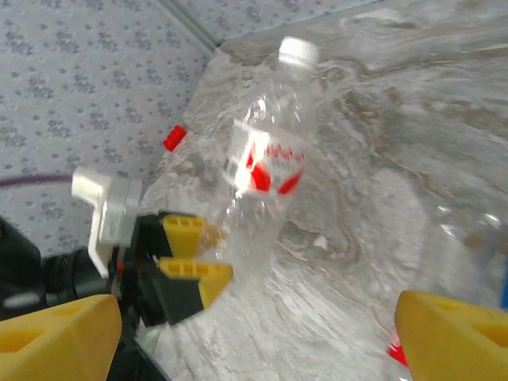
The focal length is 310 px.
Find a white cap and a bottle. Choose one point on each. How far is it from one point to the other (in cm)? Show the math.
White cap: at (295, 51), depth ~ 23.5 cm
Bottle: at (275, 126), depth ~ 23.5 cm
Difference in the image plane ~ 5.9 cm
Depth difference = 23.5 - 23.5 = 0.0 cm
Distance = sqrt(difference in the image plane**2 + depth difference**2) = sqrt(5.9**2 + 0.0**2) = 5.9 cm
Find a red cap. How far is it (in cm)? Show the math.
Position in the image: (175, 136)
Opposite edges: (167, 148), (182, 127)
Size in pixels = sqrt((182 - 167)**2 + (148 - 127)**2) = 26 px
Real size ~ 6.3 cm
Distance from the camera = focal length * real size / size in pixels = 310 * 6.3 / 26 = 75.1 cm
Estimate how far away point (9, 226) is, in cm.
22.1
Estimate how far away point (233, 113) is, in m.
0.68
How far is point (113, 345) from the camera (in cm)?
9.1
